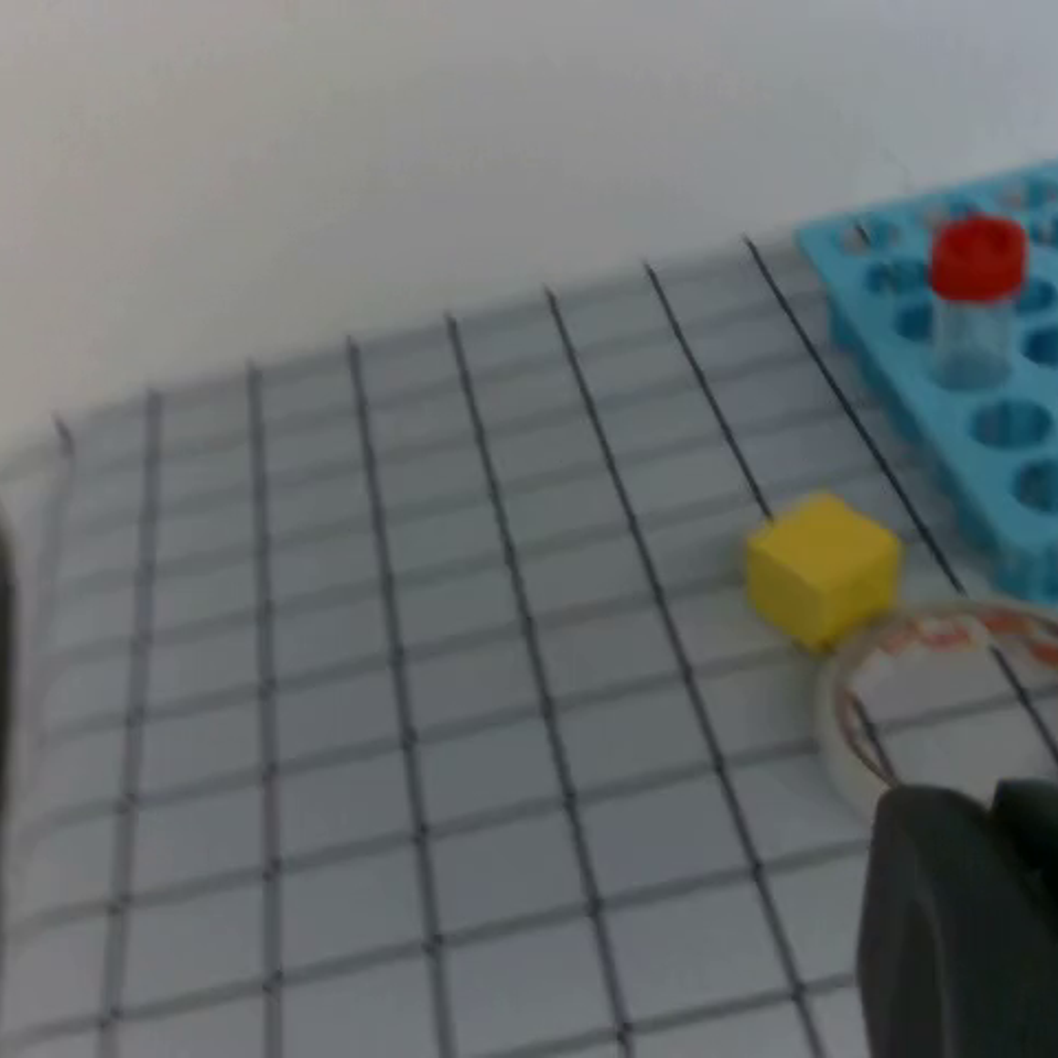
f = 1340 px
<question>If the gripper is at the image centre, which way, left or right, must it move in the image to get away from the red cap @ (977, 252)?</question>
<answer>left</answer>
<question>After rotating the image 180 degrees, would the tape roll be shown higher than the red cap @ (977, 252)?</question>
<answer>yes</answer>
<question>Would a small pan to the right move the tape roll closer to the edge of the picture?</question>
<answer>no</answer>
<question>Which thirds line could the yellow cube @ (821, 563) reach without crossing the centre of the frame: right or left?</question>
<answer>right</answer>
